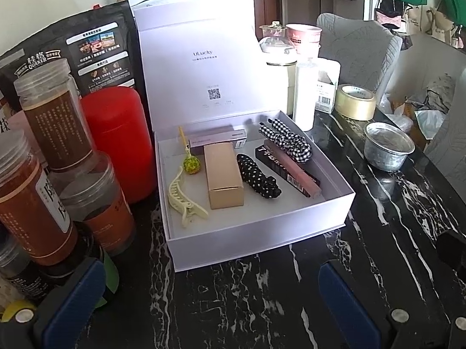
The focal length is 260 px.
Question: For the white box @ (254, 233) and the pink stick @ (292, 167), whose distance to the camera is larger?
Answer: the pink stick

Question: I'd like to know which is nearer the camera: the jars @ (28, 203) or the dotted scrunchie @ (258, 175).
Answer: the jars

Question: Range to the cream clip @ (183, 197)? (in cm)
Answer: 34.4 centimetres

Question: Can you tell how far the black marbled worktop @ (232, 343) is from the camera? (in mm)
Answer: 219 millimetres

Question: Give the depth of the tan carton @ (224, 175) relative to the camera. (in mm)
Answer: 340 millimetres

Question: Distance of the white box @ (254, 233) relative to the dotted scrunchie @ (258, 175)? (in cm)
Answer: 10.3 centimetres

